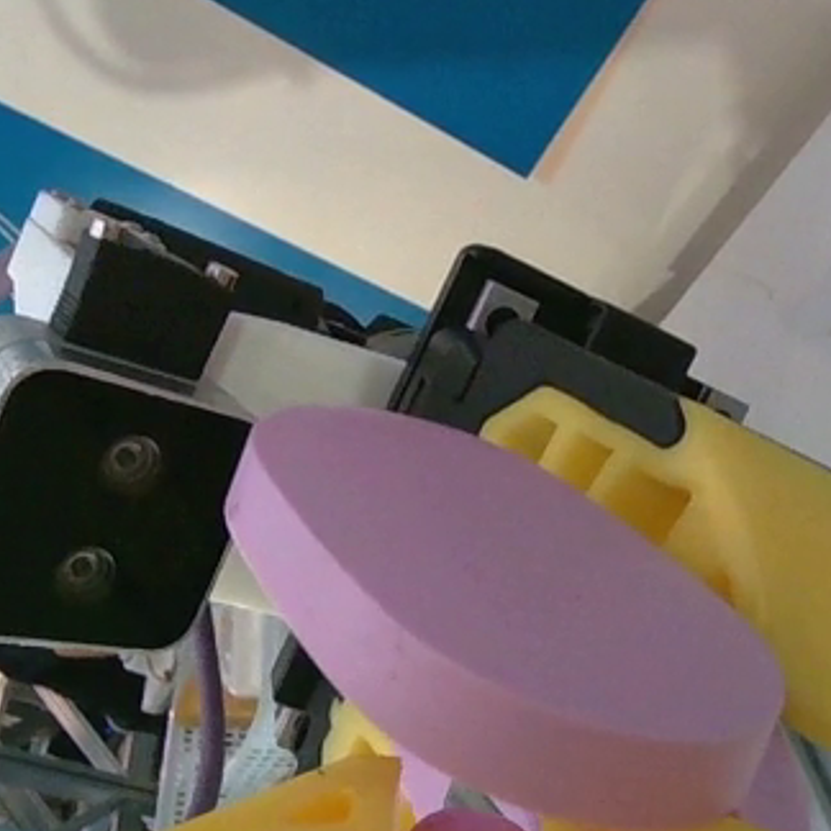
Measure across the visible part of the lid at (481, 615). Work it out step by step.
Physical size: about 4.8 cm
Edge pixels: (244, 457), (749, 794)
Size in pixels = sqrt((749 - 244)^2 + (794 - 457)^2) = 607 px
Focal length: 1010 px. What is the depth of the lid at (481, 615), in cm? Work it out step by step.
Depth = focal length * physical size / size in pixels = 1010 * 4.8 / 607 = 8.0 cm
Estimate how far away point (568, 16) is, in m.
0.648
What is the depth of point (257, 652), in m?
0.946
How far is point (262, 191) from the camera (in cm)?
69.3
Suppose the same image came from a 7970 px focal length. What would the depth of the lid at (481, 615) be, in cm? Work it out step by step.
Depth = focal length * physical size / size in pixels = 7970 * 4.8 / 607 = 63.0 cm
